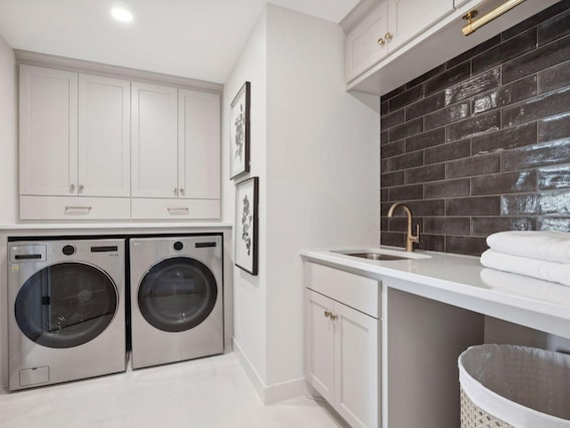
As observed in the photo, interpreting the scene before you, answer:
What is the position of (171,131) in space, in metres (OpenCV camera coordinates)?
(-1.04, -0.76, 2.92)

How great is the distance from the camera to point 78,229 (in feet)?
7.25

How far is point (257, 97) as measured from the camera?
2017mm

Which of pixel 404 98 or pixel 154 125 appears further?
pixel 154 125

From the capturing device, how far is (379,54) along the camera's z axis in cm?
176

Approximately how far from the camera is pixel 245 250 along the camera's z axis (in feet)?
7.16

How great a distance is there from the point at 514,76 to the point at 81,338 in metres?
2.97

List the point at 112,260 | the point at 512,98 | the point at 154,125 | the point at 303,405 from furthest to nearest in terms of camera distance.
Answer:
the point at 154,125 → the point at 112,260 → the point at 303,405 → the point at 512,98

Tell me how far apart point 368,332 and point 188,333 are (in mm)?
1601

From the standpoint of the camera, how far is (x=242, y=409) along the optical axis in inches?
71.8

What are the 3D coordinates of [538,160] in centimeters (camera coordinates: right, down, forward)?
(110, -23, 135)

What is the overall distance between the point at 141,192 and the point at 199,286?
40.6 inches

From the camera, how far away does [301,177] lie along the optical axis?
1967 mm

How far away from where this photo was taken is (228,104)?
2824 mm

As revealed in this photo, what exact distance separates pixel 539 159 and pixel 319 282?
118cm

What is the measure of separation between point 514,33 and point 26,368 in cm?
335

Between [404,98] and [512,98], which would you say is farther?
[404,98]

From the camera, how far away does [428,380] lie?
1346mm

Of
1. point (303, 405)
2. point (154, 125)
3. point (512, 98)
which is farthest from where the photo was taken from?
point (154, 125)

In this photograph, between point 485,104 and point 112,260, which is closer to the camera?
point 485,104

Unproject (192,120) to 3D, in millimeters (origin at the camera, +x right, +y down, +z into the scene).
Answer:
(-870, -881, 3000)

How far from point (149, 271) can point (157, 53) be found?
1674 millimetres

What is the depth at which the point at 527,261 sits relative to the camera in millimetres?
997
